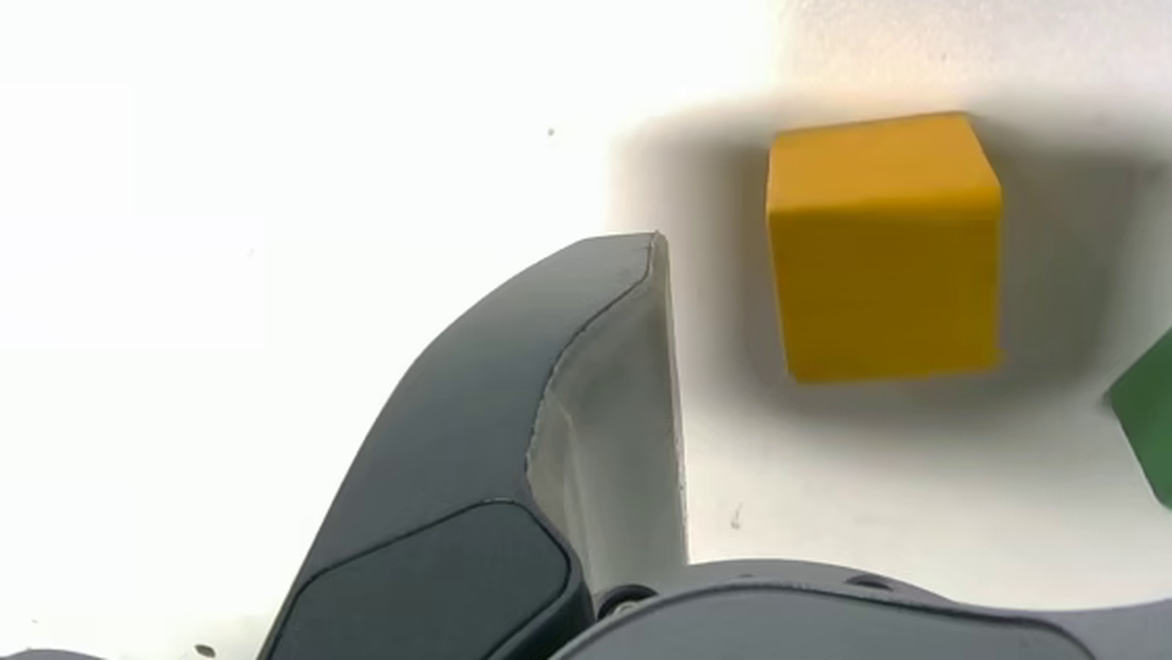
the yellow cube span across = 4.0 centimeters
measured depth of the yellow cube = 14.3 centimeters
